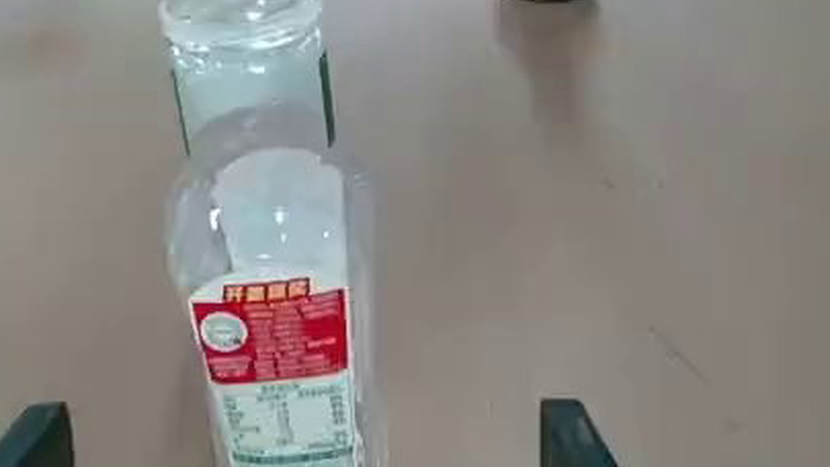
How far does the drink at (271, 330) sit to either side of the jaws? left: 1.5 cm
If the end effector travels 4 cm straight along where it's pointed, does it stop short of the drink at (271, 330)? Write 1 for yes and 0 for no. 1
